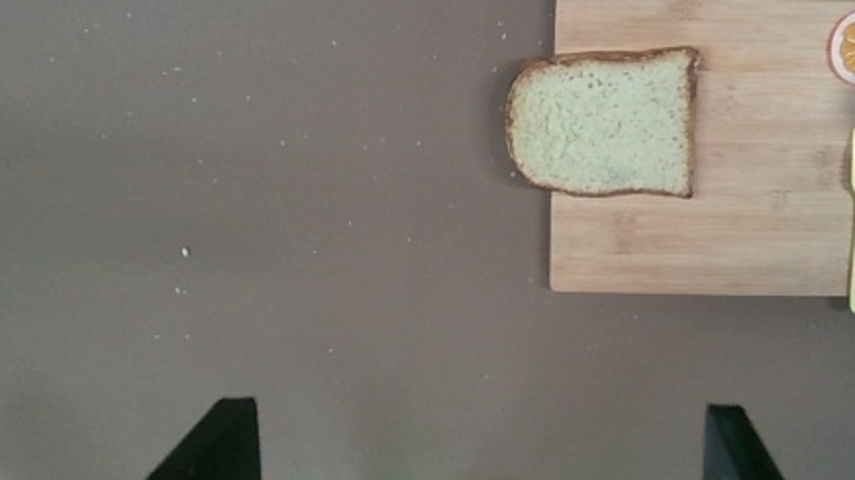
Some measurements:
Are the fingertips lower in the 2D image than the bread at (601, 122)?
yes
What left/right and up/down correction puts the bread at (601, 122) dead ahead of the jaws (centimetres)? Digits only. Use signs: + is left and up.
[-6.1, 3.1]
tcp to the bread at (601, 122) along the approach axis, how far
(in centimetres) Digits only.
40.8
